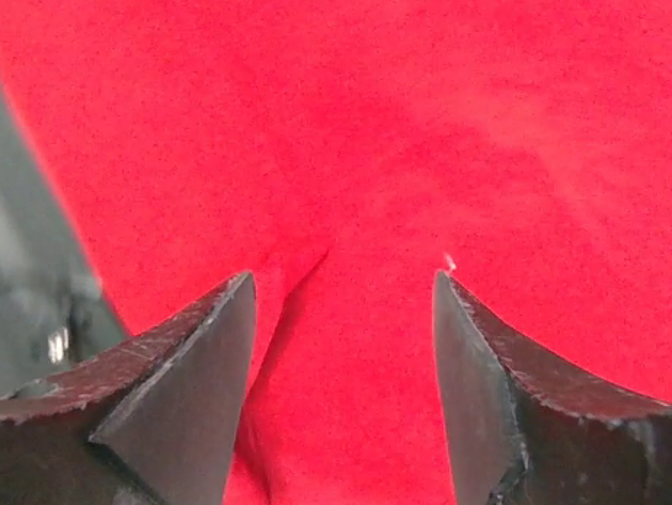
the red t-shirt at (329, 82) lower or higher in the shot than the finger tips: higher
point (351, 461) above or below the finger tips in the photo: below
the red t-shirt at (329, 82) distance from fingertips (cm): 16.6
